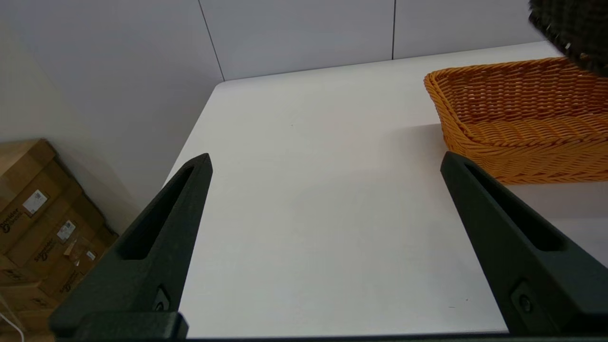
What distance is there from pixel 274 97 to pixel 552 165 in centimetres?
47.9

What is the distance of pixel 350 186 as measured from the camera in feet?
1.35

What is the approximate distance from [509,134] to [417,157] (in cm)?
13.7

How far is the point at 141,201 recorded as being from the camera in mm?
1020

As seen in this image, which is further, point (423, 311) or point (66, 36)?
point (66, 36)

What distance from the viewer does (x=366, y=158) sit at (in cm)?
45.4

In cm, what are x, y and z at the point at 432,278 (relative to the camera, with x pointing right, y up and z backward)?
(12.4, -10.3, -30.3)

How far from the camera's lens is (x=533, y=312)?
0.07 metres

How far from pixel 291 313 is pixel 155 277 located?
9.82 inches

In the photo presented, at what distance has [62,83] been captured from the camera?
0.75 metres

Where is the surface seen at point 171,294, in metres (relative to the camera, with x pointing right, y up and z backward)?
(-0.035, -0.030, -0.077)

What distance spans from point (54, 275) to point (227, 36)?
0.90 meters

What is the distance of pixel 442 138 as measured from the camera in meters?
0.47

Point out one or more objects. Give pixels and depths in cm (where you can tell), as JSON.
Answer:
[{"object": "carried basket", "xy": [574, 33]}, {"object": "orange-tan basket", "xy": [517, 119], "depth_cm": 45.7}]

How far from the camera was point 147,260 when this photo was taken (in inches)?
2.78

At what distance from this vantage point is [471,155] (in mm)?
317

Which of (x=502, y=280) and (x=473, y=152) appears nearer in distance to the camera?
(x=502, y=280)

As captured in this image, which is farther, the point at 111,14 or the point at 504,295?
the point at 111,14
